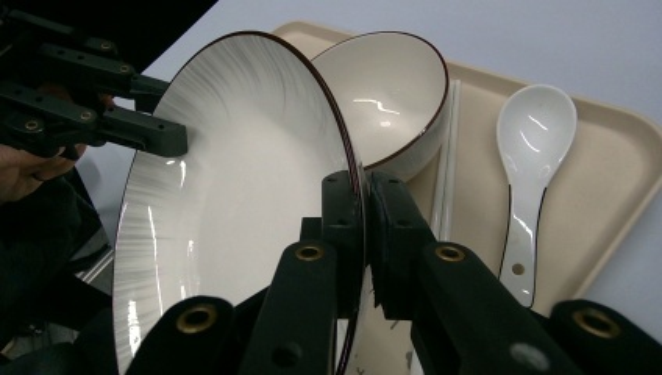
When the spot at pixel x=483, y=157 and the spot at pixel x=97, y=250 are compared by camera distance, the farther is the spot at pixel x=97, y=250.
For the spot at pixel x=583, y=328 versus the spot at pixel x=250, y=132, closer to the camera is the spot at pixel x=583, y=328.
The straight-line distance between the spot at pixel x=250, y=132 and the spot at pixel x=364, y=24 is 23.1cm.
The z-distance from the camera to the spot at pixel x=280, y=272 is 6.5cm.
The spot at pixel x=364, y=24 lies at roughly 35.1cm from the camera.
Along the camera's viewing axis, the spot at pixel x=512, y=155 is 20.7cm out.
